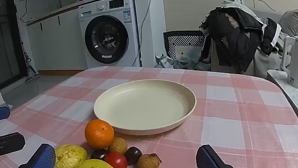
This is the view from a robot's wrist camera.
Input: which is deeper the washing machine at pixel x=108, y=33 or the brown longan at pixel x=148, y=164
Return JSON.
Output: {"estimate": "washing machine"}
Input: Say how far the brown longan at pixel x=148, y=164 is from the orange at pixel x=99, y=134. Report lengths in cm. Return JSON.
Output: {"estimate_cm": 7.5}
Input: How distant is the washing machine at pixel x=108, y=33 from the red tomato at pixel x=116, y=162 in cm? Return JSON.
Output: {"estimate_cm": 168.9}
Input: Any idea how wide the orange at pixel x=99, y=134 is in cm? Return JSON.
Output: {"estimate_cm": 4.4}
